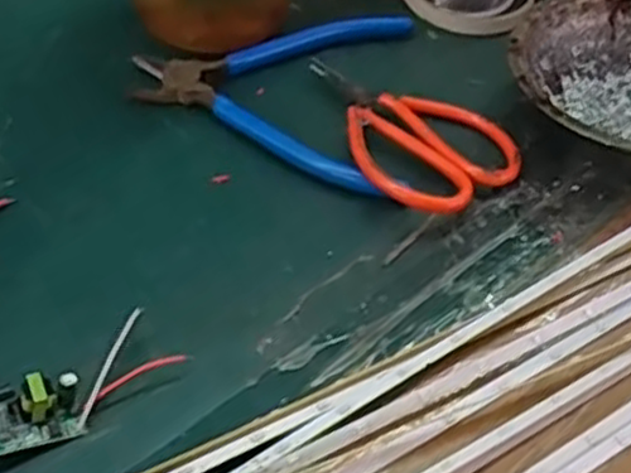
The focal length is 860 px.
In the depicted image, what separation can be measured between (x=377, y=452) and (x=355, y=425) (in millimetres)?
12

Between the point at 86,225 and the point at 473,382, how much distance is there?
6.75 inches

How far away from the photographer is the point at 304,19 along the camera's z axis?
1.580 ft

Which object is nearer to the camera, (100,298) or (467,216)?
(100,298)

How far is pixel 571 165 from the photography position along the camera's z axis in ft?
1.324

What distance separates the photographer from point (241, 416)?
311mm

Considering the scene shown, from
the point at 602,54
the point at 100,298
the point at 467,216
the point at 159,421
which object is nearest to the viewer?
the point at 159,421

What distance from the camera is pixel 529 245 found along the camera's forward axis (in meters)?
0.368

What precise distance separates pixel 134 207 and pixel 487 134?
16.6cm

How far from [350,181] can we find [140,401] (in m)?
0.127

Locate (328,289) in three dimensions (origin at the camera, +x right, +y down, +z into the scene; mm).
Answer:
(5, 21, 346)

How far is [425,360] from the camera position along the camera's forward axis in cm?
31.4

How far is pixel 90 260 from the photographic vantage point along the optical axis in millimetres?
354

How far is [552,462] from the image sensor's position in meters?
0.292

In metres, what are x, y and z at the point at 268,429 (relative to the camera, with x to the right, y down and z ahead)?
(-0.016, 0.066, 0.300)

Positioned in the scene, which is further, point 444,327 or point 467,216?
point 467,216

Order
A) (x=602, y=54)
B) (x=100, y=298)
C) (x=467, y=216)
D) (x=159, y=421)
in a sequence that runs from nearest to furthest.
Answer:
(x=159, y=421) < (x=100, y=298) < (x=467, y=216) < (x=602, y=54)

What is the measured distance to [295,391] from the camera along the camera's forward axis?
1.045 ft

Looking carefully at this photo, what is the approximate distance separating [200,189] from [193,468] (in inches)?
5.24

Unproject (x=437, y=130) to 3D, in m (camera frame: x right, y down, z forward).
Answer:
(0.058, -0.051, 0.406)

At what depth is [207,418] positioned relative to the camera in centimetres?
30.9

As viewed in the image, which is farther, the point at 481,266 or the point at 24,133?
the point at 24,133

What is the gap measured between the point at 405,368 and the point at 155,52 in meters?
0.217
